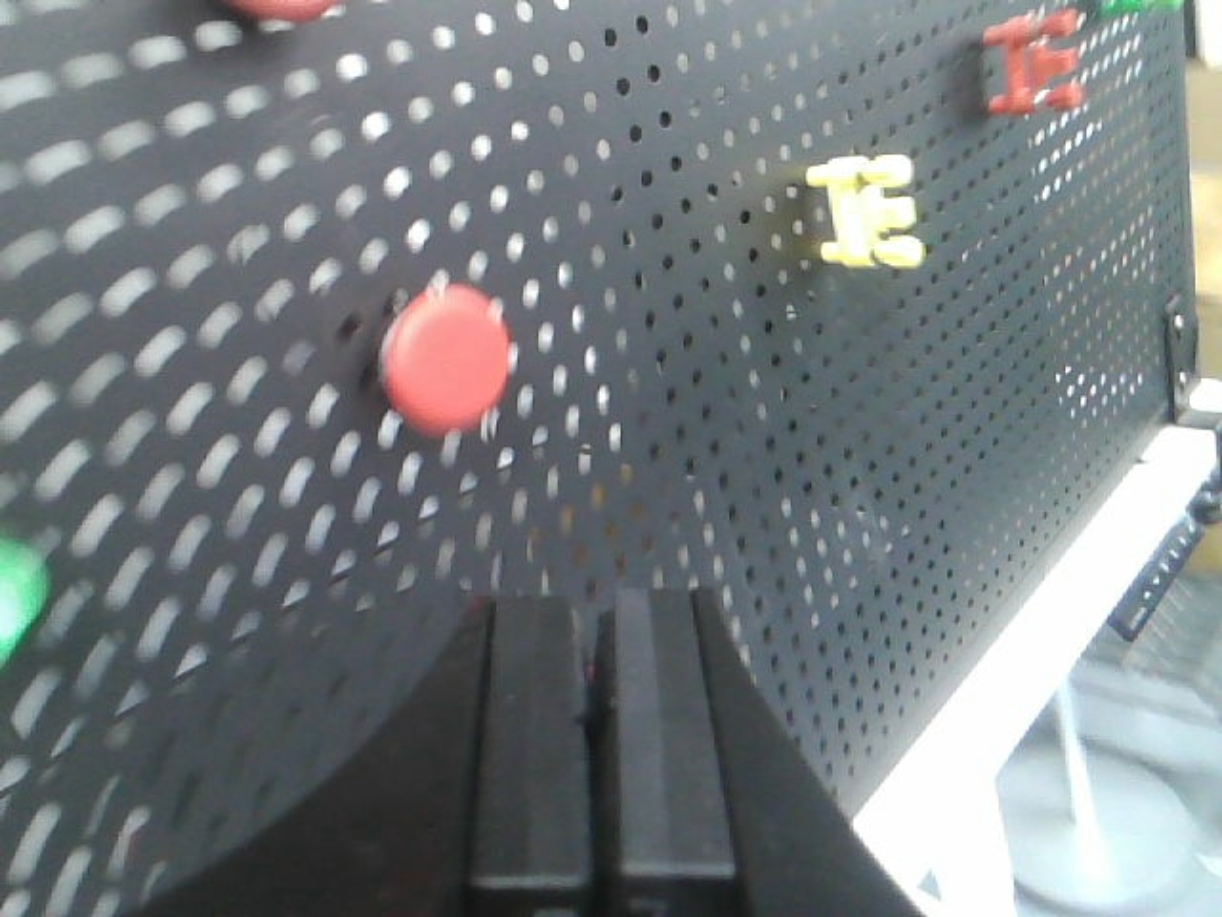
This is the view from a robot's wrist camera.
Can you estimate how wide the red button at pixel <447, 344> actually is? (in centimeters) -> 3.7
Can you tell me which is farther away, the red button at pixel <447, 344> or the red toggle switch at pixel <1033, 62>? -> red toggle switch
